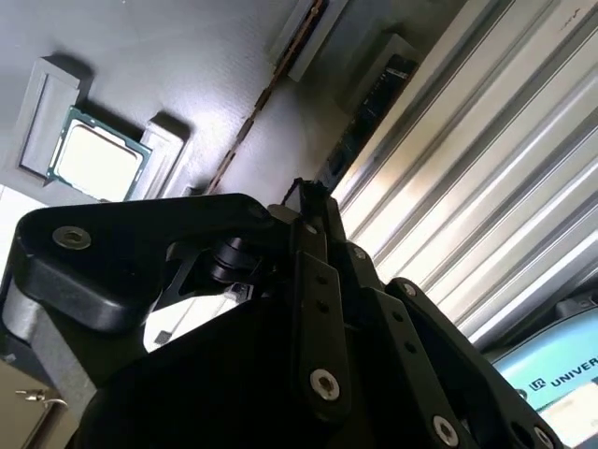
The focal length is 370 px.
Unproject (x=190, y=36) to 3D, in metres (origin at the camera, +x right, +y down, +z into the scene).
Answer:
(-0.045, -0.079, 0.155)

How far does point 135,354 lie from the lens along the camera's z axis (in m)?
0.068

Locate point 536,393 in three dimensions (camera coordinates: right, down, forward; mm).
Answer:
(153, 109, 234)

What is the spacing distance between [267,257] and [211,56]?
10.0 cm

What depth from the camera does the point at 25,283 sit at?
0.067m

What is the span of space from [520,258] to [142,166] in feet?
0.722

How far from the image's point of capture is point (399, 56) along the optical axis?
0.142 m

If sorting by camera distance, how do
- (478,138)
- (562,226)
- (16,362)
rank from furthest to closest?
(562,226), (478,138), (16,362)

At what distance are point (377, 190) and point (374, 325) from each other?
122 mm

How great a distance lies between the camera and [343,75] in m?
0.166

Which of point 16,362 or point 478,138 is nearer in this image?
point 16,362

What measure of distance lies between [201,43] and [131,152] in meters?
0.057

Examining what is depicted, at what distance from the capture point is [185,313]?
0.769 ft

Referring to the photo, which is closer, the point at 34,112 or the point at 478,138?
the point at 34,112

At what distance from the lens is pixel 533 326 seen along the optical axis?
24.7 cm

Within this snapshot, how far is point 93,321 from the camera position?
0.067 metres

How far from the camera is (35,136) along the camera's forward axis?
16.2 cm

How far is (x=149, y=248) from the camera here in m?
0.080

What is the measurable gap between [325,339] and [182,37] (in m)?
0.141

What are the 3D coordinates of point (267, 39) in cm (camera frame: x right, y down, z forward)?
(-1.3, -7.8, 15.7)

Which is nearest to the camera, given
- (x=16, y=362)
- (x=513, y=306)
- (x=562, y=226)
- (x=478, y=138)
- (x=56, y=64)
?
(x=16, y=362)

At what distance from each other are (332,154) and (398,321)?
4.09 inches

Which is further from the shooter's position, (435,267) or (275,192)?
(435,267)
